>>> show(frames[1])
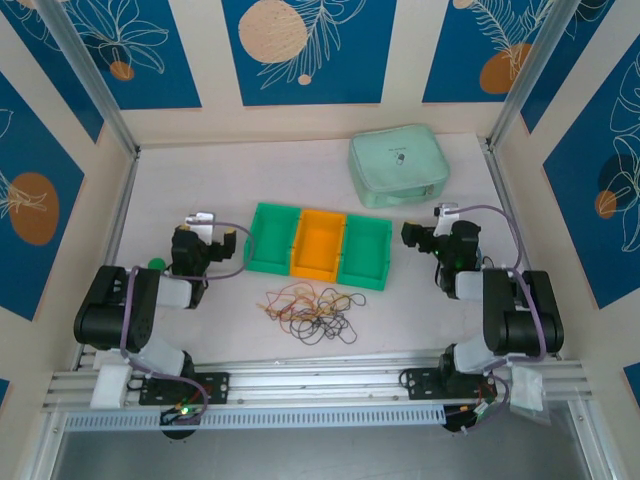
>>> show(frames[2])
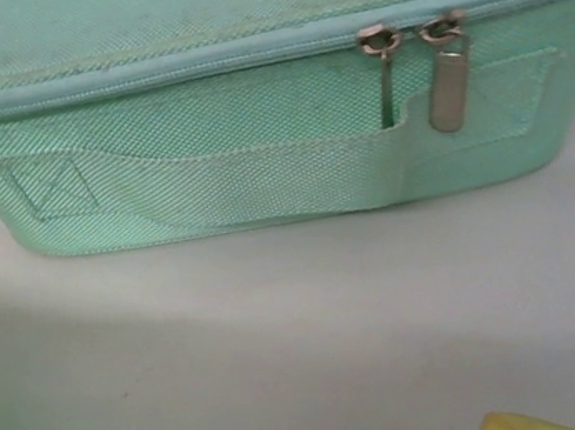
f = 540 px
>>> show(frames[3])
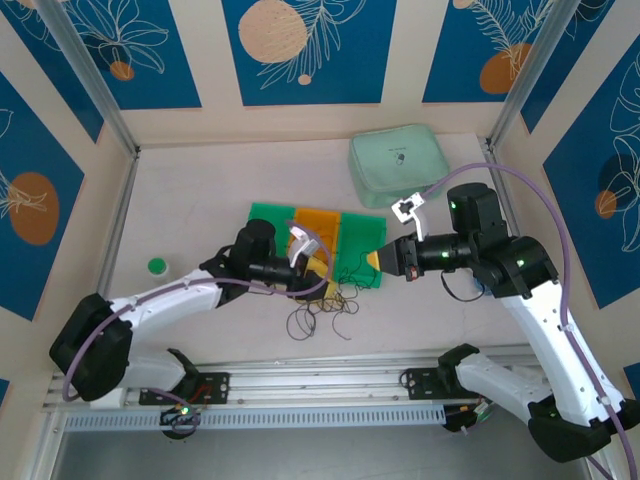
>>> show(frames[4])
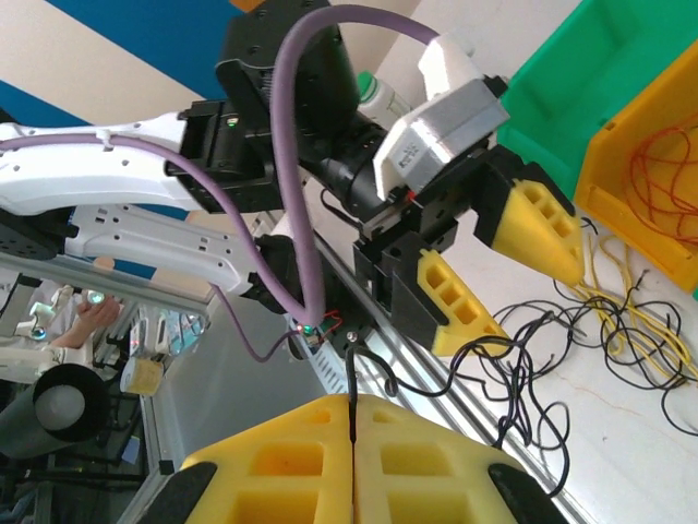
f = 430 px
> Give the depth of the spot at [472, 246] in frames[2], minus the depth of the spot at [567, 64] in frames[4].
-21.3 cm
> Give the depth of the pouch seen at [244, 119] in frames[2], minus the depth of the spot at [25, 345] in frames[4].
-98.0 cm
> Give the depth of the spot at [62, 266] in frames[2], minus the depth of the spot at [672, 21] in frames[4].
-14.5 cm
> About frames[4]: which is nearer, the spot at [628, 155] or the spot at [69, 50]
the spot at [628, 155]
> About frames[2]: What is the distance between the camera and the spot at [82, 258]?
~22.9 cm
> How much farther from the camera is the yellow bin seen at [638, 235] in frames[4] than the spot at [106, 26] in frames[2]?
15.0 cm
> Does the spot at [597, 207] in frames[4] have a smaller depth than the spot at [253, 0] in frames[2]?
no
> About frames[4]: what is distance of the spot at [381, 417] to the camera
~8.0 cm
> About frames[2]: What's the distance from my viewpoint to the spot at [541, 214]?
~21.2 cm
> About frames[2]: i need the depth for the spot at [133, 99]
~16.8 cm
